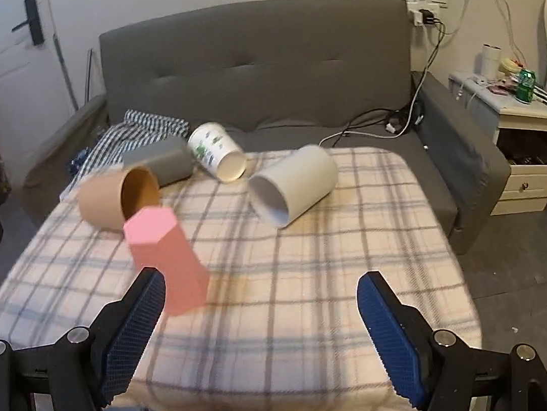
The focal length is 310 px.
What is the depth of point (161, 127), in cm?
108.3
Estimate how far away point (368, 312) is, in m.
0.10
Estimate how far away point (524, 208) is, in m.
0.94
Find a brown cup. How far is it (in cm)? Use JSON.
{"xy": [109, 198], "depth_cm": 34.4}
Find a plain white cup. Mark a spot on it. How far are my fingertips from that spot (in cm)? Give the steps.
Where the fingertips would meet: at (264, 276), depth ≈ 12.9 cm
Plain white cup: at (291, 185), depth ≈ 34.6 cm
Ahead = object depth - fingertip depth = 34.6 - 12.9 = 21.7 cm
Right of the fingertips ≈ 3.2 cm
Down from the fingertips ≈ -4.3 cm
Straight-line distance = √(ahead² + right² + down²) = √(21.7² + 3.2² + (-4.3)²) = 22.4 cm
